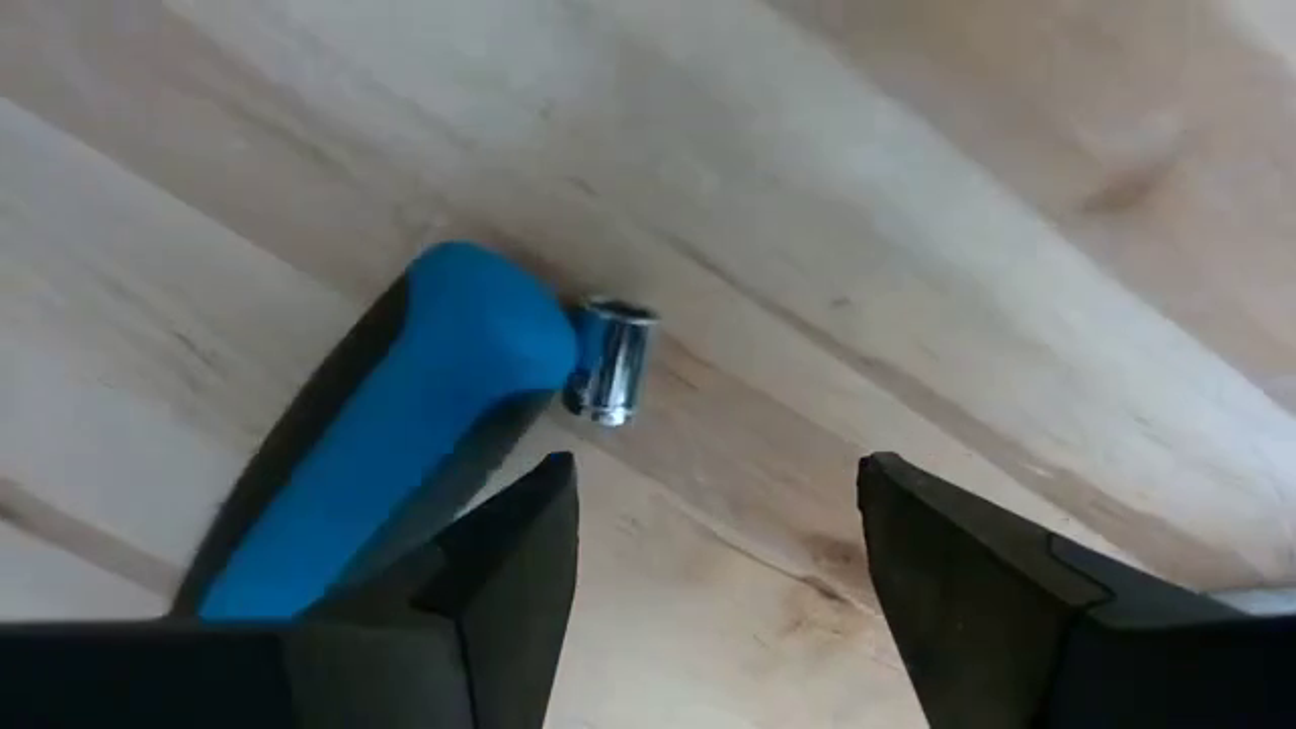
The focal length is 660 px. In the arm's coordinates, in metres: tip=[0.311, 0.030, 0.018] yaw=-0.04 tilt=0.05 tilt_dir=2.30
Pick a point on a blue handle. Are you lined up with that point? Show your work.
Blue handle: at (403, 446)
Where the gripper would land: (716, 419)
Offset right in the picture: about -0.051 m
Offset up in the picture: about 0.008 m (as if seen from straight overhead; perspective puts the point's pixel below the landing spot)
Picture right, in the arm's axes = (cos(yaw), sin(yaw)) = (cos(-0.04), sin(-0.04)) = (0.999, -0.040)
Picture up, in the arm's axes = (-sin(yaw), cos(yaw)) = (0.040, 0.999)
Move = offset right * picture right + offset up * picture up = -0.051 * (0.999, -0.040) + 0.008 * (0.040, 0.999) = (-0.051, 0.010) m
Goal = tip + move = (0.311, 0.030) + (-0.051, 0.010) = (0.260, 0.040) m
Length of the move = sqrt((-0.051)^2 + 0.010^2) = 0.052 m
Lined up (within 0.02 m)? 0.052 >= 0.02, so no
